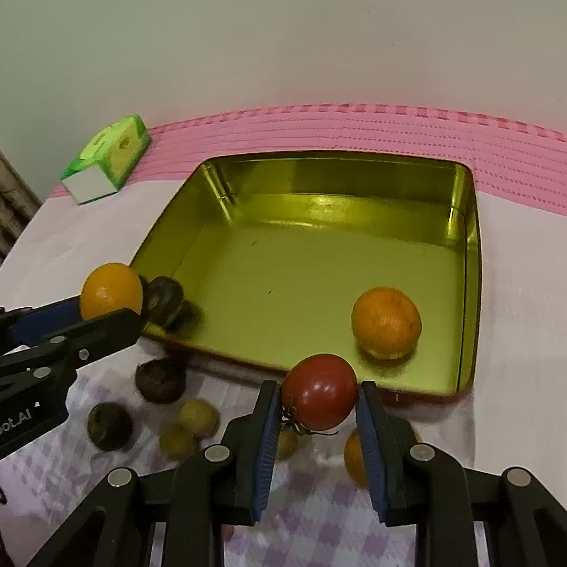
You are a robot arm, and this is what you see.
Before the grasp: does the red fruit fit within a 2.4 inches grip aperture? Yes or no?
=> yes
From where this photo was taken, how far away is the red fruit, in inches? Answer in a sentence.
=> The image puts the red fruit at a depth of 4.3 inches.
